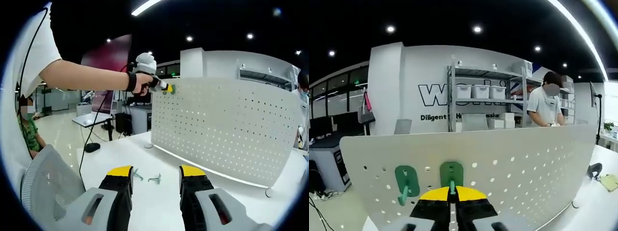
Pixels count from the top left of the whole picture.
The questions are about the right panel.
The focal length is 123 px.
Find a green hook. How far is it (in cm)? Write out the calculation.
Pixel: (451, 176)
Edges: (440, 178), (463, 178)
Apparent size = 463 - 440 = 23 px
True size: about 2.4 cm
Distance from the camera = focal length * true size / apparent size = 123 * 2.4 / 23 = 12.8 cm
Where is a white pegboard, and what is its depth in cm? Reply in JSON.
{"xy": [522, 161], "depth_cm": 14.2}
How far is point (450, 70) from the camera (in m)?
2.183
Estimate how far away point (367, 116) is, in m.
1.898
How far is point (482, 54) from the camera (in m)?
2.455
